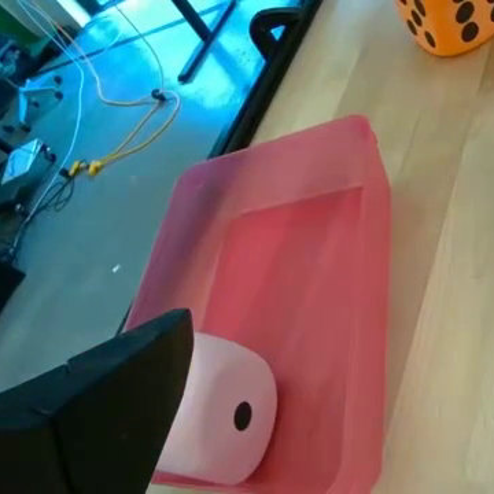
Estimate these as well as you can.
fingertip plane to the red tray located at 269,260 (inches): 11
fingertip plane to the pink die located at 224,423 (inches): 4
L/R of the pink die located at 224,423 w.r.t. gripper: left
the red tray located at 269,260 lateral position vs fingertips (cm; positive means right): -5
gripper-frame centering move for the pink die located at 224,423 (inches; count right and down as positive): [-2, 5]
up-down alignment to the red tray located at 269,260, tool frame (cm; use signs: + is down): 9
